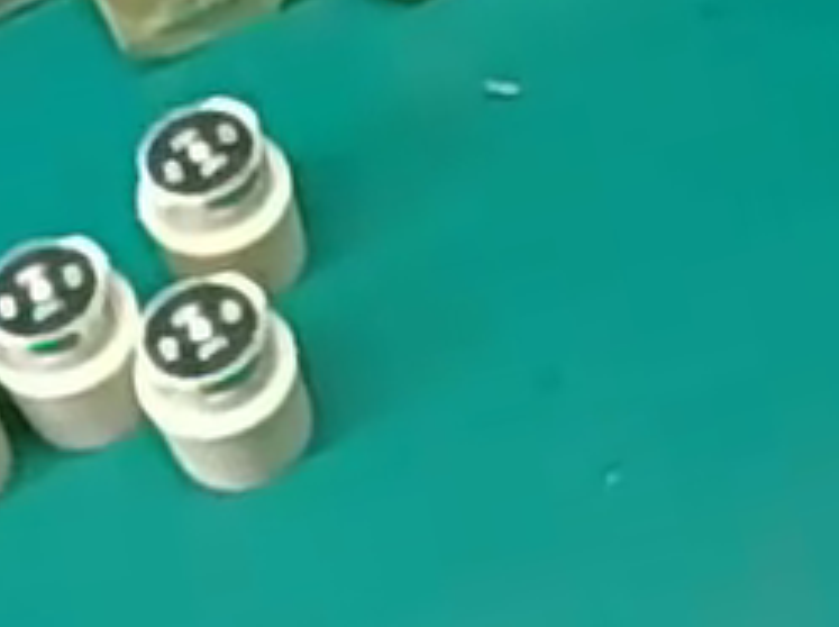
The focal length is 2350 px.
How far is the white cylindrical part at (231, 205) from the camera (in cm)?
33.5
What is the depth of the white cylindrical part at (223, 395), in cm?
31.8
